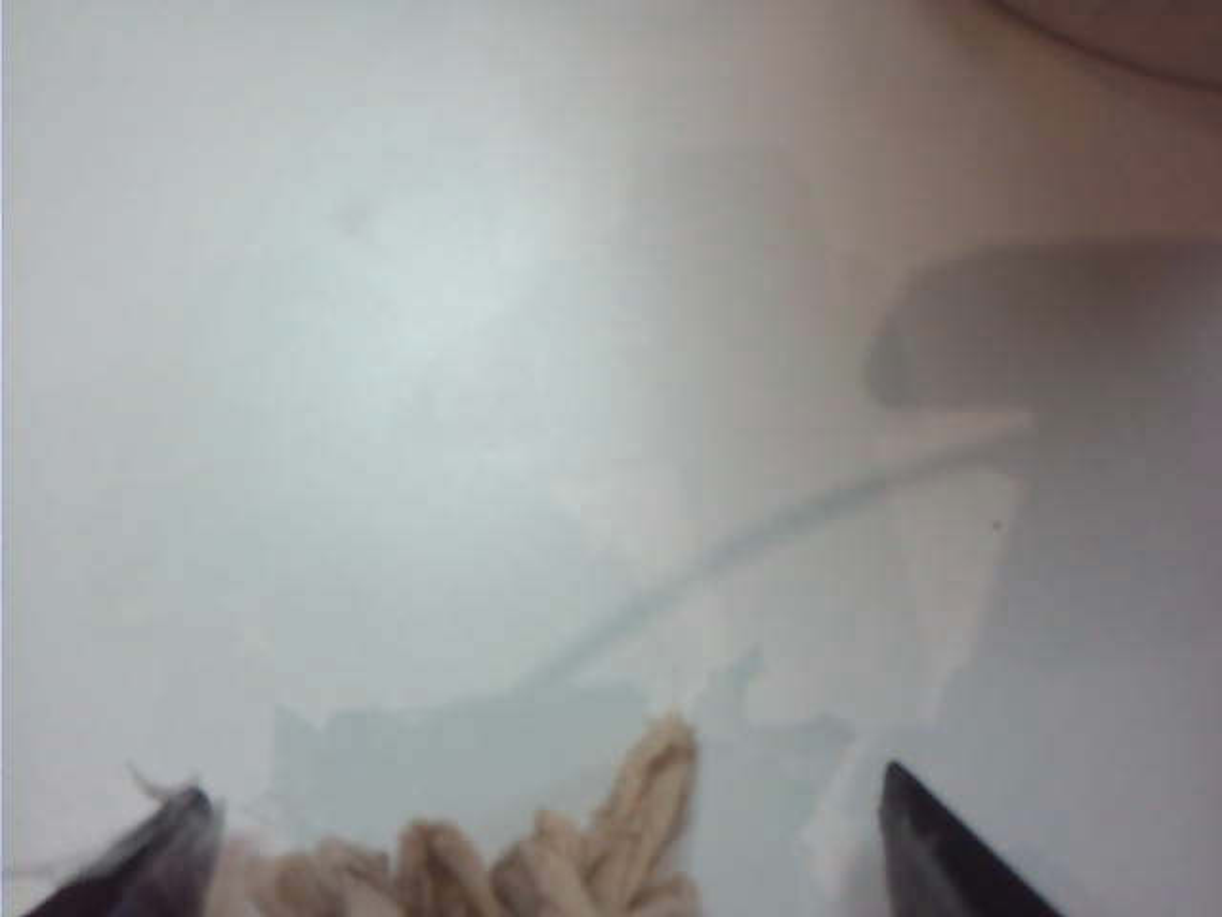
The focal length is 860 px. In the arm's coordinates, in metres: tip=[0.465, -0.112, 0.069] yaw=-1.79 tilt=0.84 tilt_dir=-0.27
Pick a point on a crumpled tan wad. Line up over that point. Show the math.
Crumpled tan wad: pixel (556, 849)
Going straight down, the gripper lands at: (547, 797)
Offset right in the image ≈ 0.002 m
Offset up in the image ≈ -0.007 m
Image right, in the arm's axes = (cos(yaw), sin(yaw)) = (cos(-1.79), sin(-1.79)) = (-0.217, -0.976)
Image up, in the arm's axes = (-sin(yaw), cos(yaw)) = (0.976, -0.217)
Move = offset right × image right + offset up × image up = 0.002 × (-0.217, -0.976) + (-0.007) × (0.976, -0.217) = (-0.007, 0.000) m
Goal = tip + move = (0.465, -0.112) + (-0.007, 0.000) = (0.458, -0.112) m
Distance to move = √((-0.007)² + 0.000²) = 0.007 m
Lined up to begin with (within 0.02 m)? 0.007 < 0.02, so yes
